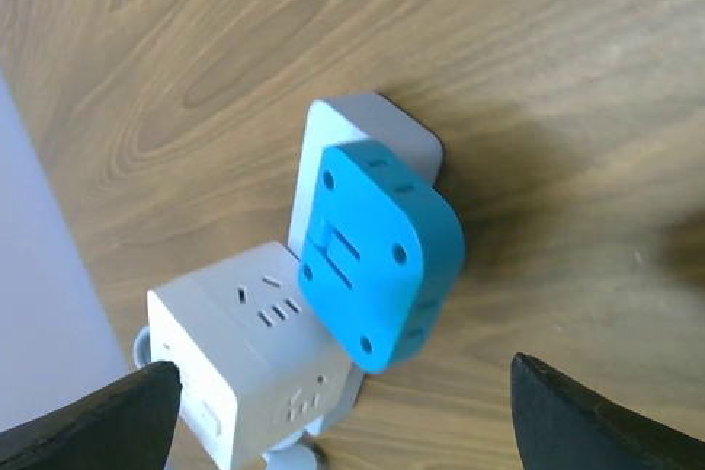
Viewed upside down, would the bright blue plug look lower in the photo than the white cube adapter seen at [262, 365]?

yes

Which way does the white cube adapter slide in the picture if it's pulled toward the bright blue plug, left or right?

right

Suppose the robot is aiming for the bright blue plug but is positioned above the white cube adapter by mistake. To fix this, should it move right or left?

right

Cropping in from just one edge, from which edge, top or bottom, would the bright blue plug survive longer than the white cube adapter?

bottom

